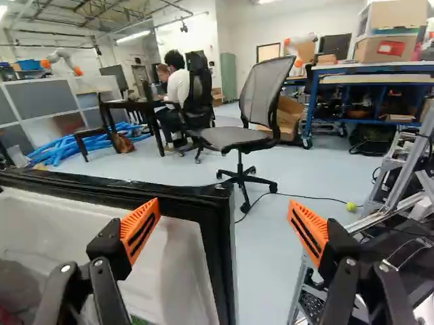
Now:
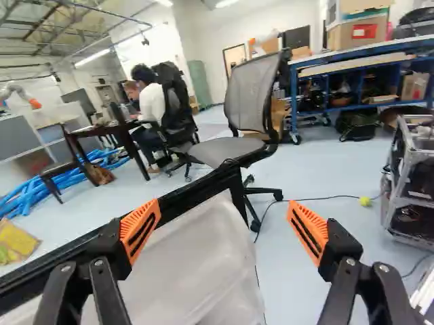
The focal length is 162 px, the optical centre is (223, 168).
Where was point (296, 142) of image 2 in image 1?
[306, 146]
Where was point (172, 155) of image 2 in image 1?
[188, 138]
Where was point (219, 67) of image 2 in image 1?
[250, 63]
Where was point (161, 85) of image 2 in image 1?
[188, 72]
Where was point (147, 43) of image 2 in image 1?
[185, 30]
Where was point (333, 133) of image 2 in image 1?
[346, 144]
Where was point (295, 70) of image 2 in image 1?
[317, 76]
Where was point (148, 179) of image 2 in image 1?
[162, 155]
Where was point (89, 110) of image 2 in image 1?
[122, 85]
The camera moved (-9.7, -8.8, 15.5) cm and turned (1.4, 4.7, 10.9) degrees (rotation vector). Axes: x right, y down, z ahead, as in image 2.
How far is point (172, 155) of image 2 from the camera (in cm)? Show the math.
Same point in image 1: (188, 138)
Lens distortion: small
Corrected for the turn = (188, 138) rotated by (-1.4, -4.7, -10.9) degrees = (169, 150)
Shift in y = 150 − 155 = -5 px, too small to triangulate
Depth by eye ≈ 256.2 cm
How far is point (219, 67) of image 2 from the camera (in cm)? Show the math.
Same point in image 1: (250, 63)
Lens distortion: small
Corrected for the turn = (250, 63) rotated by (-1.4, -4.7, -10.9) degrees = (217, 67)
Shift in x = 217 − 219 = -2 px, too small to triangulate
Depth by eye ≈ 687.4 cm
